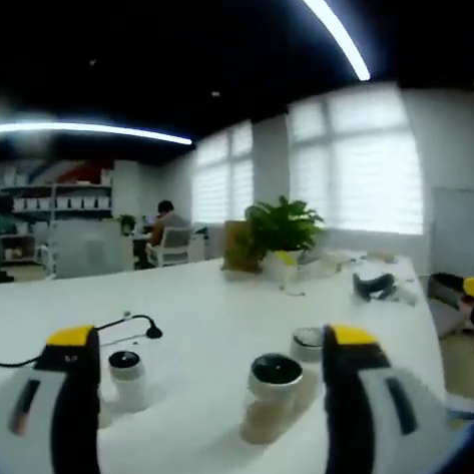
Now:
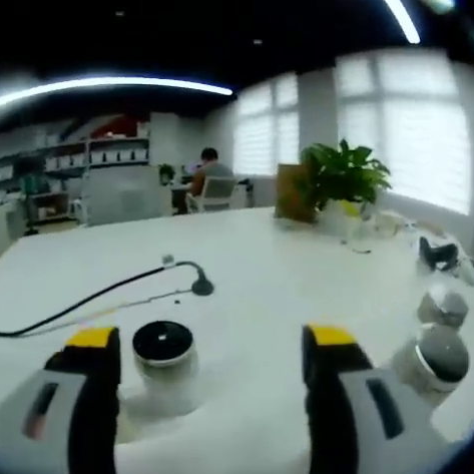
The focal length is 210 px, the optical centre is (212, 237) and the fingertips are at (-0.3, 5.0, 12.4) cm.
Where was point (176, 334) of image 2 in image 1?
[133, 356]
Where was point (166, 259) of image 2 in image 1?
[126, 313]
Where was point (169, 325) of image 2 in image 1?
[129, 353]
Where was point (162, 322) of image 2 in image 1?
[124, 351]
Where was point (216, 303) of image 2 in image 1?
[164, 343]
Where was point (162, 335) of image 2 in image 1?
[124, 357]
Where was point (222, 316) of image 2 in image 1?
[168, 352]
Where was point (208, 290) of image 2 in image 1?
[158, 335]
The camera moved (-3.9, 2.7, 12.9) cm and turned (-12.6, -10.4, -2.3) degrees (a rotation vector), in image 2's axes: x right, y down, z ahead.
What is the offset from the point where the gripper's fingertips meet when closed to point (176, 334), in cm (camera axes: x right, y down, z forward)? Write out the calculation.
Match in image 1: (133, 356)
Lens distortion: too large to triangulate
Depth by eye ≈ 13.3 cm
Right of the camera ≈ -2.5 cm
Down from the camera ≈ 6.8 cm
Offset = (right, down, depth) − fingertips = (-2.5, 6.8, 13.3) − (-0.3, 5.0, 12.4) = (-2.2, 1.8, 0.9) cm
Between the fingers? maybe
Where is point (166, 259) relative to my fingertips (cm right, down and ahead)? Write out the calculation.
Match in image 1: (126, 313)
Lens distortion: too large to triangulate
Depth by eye ≈ 30.3 cm
Right of the camera = (x − centre x) × depth ÷ focal length = (166 − 212) × 30.3 ÷ 210 = -6.6 cm
Down from the camera = (y − centre y) × depth ÷ focal length = (259 − 237) × 30.3 ÷ 210 = 3.2 cm
Offset = (right, down, depth) − fingertips = (-6.6, 3.2, 30.3) − (-0.3, 5.0, 12.4) = (-6.3, -1.8, 17.9) cm
Between the fingers? no
